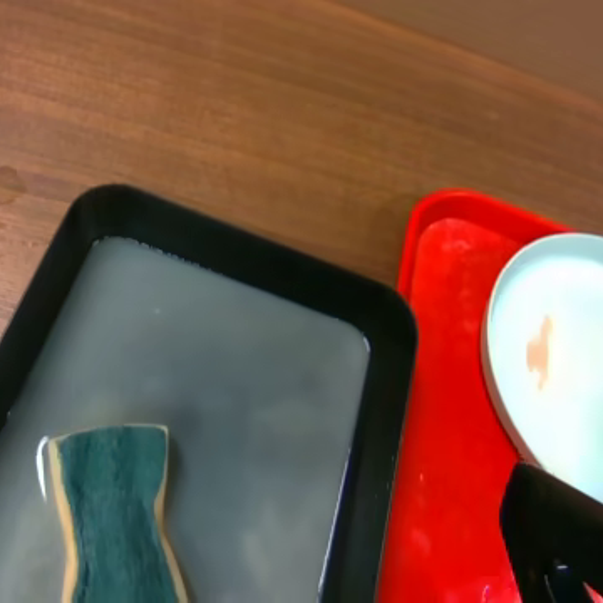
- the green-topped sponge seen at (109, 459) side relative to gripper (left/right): left
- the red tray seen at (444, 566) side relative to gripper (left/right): right
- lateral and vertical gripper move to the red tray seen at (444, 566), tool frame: 0.11 metres to the right, then 0.17 metres down
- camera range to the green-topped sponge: 0.23 metres
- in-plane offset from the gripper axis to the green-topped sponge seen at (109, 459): 0.05 metres to the left, then 0.09 metres down
